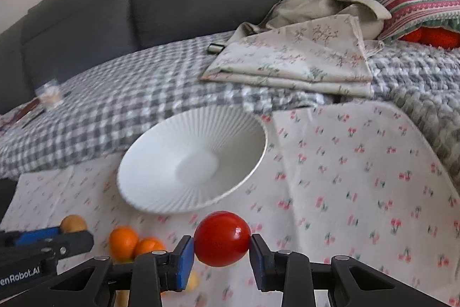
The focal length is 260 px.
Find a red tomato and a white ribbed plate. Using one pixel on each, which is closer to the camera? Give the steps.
Red tomato: pixel (222, 235), depth ≈ 13.5 cm
White ribbed plate: pixel (195, 157), depth ≈ 40.3 cm
Depths: 13.5 < 40.3
Closer: red tomato
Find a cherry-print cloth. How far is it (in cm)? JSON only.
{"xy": [348, 179], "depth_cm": 30.0}
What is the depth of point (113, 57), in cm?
84.8
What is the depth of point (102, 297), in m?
0.069
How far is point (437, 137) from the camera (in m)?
0.260
